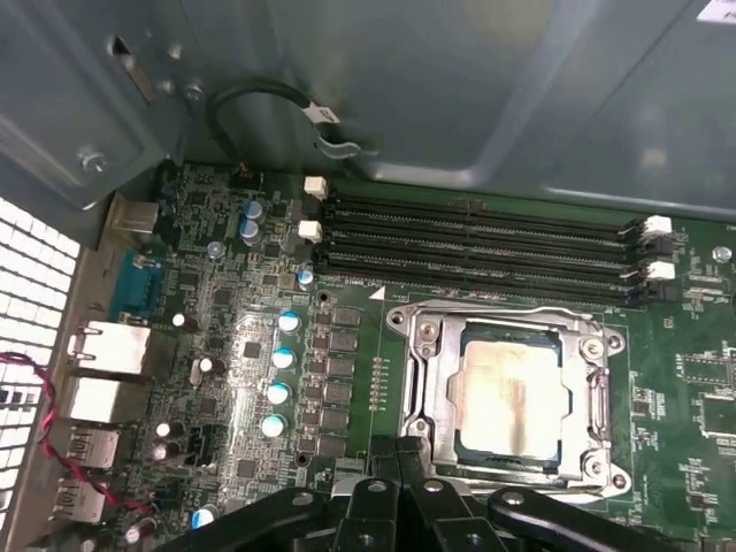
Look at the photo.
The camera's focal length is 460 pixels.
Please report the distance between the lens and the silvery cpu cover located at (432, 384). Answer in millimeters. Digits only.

182

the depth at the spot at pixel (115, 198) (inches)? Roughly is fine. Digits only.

7

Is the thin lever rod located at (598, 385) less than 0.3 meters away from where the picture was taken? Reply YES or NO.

YES

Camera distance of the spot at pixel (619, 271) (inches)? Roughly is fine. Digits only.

8

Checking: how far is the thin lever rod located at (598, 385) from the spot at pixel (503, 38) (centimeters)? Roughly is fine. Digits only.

14

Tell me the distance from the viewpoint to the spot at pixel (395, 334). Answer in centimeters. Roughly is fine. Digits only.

19

